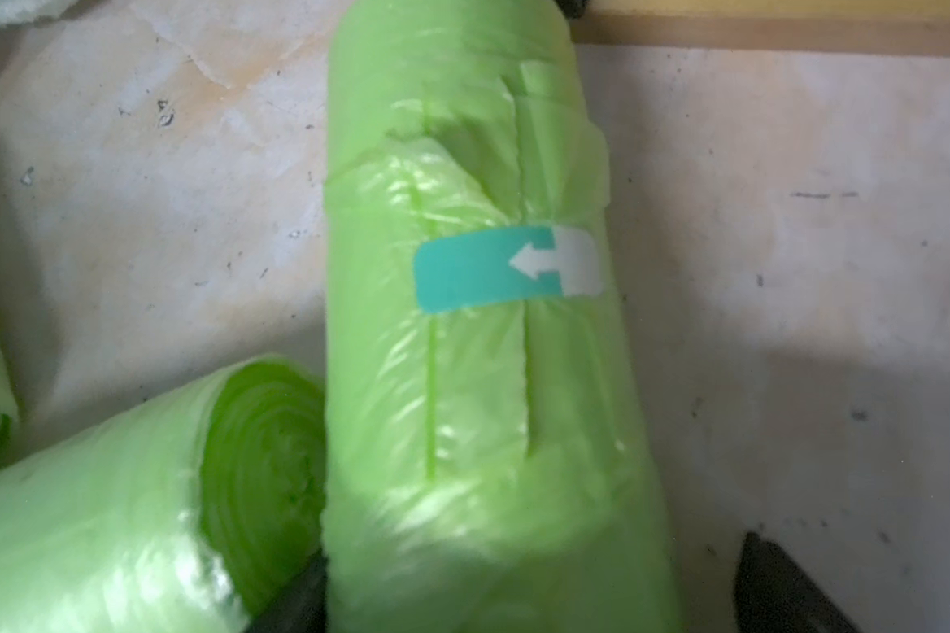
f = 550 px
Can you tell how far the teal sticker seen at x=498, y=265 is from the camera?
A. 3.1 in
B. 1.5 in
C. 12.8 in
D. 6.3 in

A

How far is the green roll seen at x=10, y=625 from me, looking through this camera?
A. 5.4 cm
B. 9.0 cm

B

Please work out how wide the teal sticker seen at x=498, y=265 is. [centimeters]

1.0 cm

